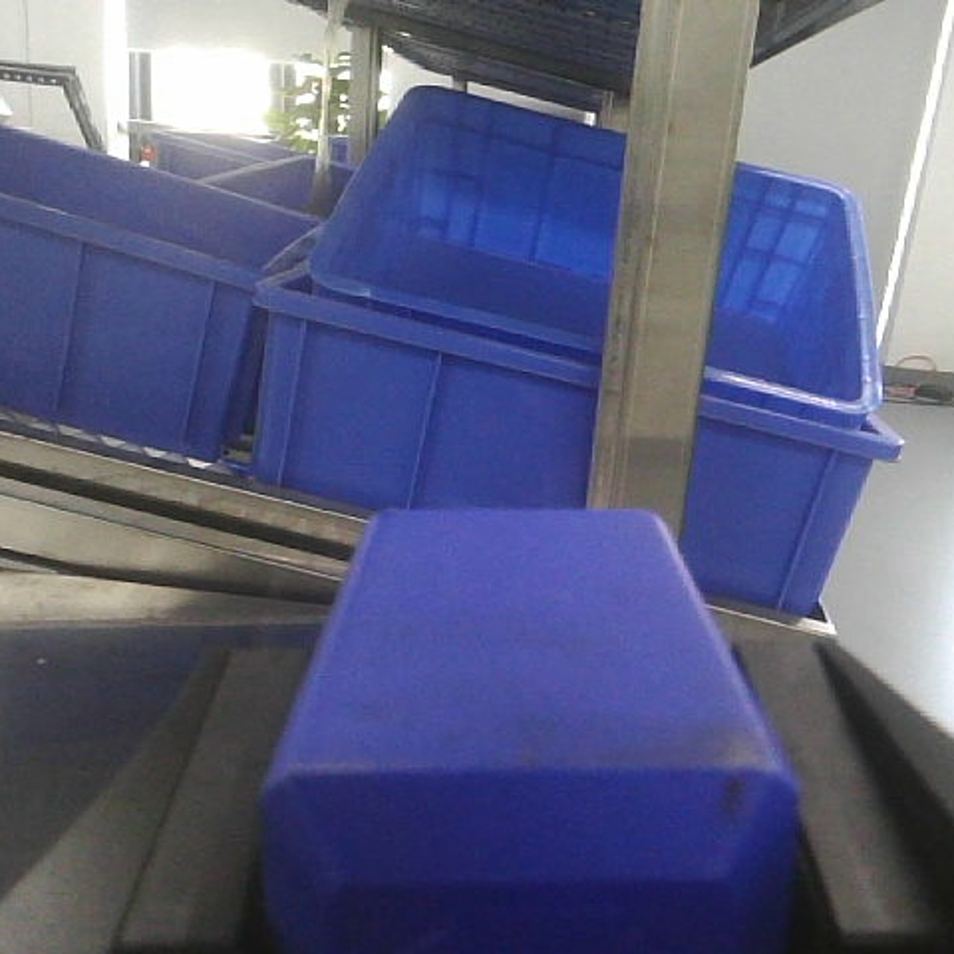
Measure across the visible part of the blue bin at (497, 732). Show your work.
Real span: about 3.8 cm
Endpoints: (285, 732), (770, 732)
Span in the image = 770 - 285 = 485 px
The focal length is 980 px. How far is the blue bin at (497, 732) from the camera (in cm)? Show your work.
Depth = focal length * real span / span in the image = 980 * 3.8 / 485 = 7.7 cm
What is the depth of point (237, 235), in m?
0.944
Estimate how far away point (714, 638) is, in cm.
9.1
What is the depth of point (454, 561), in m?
0.108
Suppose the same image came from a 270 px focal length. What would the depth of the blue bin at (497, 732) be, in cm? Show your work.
Depth = focal length * real span / span in the image = 270 * 3.8 / 485 = 2.1 cm
